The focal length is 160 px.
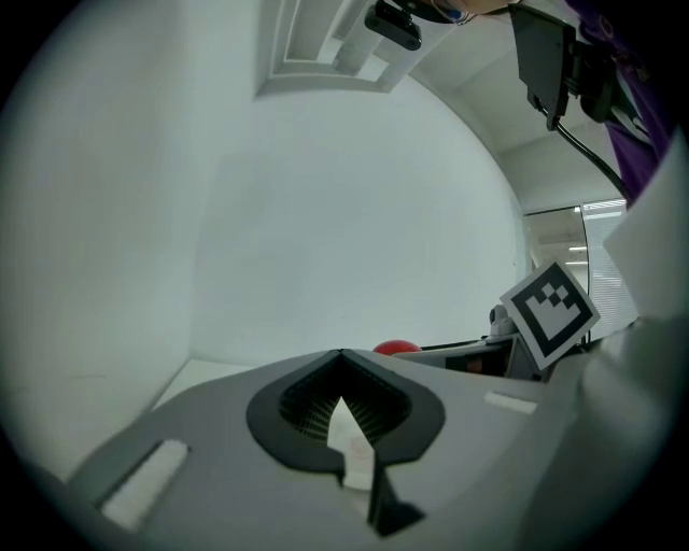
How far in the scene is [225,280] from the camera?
1.136 feet

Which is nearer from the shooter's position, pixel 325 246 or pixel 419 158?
pixel 325 246

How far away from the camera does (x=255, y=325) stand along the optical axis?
37.4 cm

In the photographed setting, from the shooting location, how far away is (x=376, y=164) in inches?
19.87

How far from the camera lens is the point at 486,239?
2.512ft

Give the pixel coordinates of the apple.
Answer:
(397, 348)

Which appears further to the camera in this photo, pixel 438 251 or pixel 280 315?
pixel 438 251

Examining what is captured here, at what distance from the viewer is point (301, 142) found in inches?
16.05

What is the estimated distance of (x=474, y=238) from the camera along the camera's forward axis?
0.702 meters

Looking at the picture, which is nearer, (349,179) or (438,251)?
(349,179)

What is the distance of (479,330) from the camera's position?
0.719 metres

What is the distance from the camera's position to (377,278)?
0.487 m

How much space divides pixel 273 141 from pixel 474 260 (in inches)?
38.18

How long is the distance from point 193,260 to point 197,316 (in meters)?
0.141

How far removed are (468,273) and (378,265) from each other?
52.2 cm

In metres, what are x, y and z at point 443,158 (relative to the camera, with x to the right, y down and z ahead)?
(0.521, -0.612, 0.674)

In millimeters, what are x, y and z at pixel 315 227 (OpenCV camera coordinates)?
(-76, -125, 422)

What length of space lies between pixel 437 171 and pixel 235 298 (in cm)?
94.9
